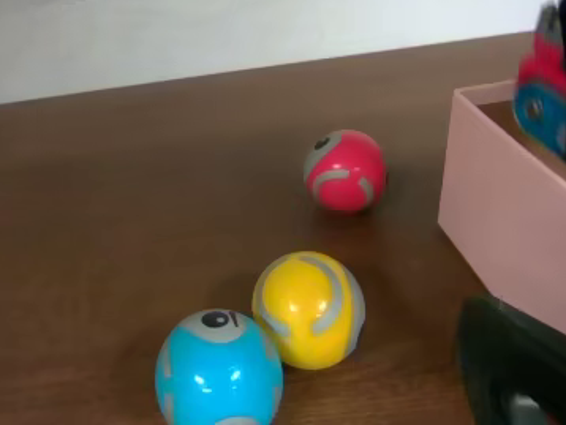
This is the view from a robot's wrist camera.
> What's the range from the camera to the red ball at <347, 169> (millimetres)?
348 mm.
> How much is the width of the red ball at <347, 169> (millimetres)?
55 mm.
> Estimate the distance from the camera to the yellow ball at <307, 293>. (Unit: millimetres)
250 mm.
